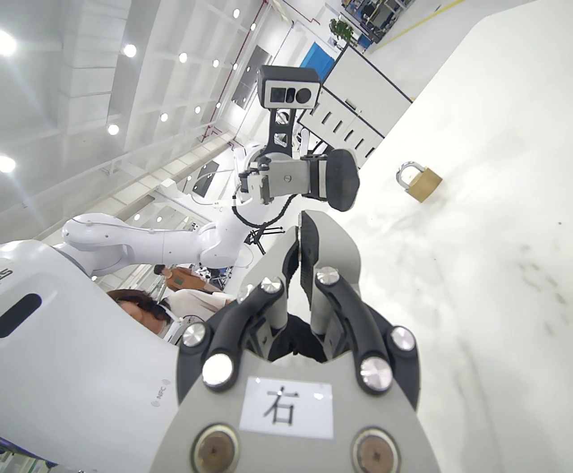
- Check whether the distance from the camera to the brass padlock located at x=419, y=183 exceeds 64 centimetres.
- No.
- From where this photo was taken, how far away is the white table located at x=492, y=135? Write numbers in words.
- Twenty-five centimetres.
- Depth of the spot at pixel x=147, y=28 from the viewer? Write numbers in words.
- Two hundred ninety centimetres.
- Say which is nearer to the lens: the spot at pixel x=136, y=56 or the spot at pixel x=336, y=281.
- The spot at pixel x=336, y=281.
- Measure how much further back the spot at pixel x=159, y=60 is relative to the spot at pixel x=104, y=37. Write numbers in words.
- Ninety-three centimetres.
